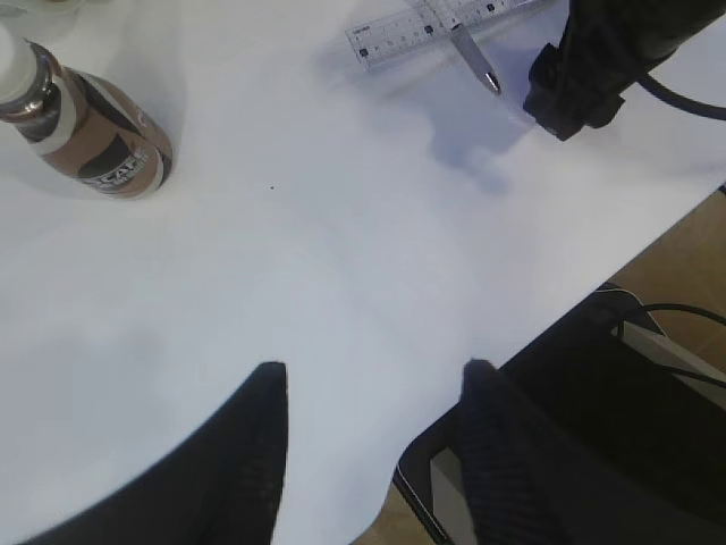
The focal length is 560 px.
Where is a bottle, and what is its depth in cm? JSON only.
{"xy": [85, 130], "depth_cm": 27.9}
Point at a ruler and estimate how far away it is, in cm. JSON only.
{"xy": [438, 27], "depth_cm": 39.7}
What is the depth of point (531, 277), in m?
0.385
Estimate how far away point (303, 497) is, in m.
0.365
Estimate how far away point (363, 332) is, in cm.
37.7
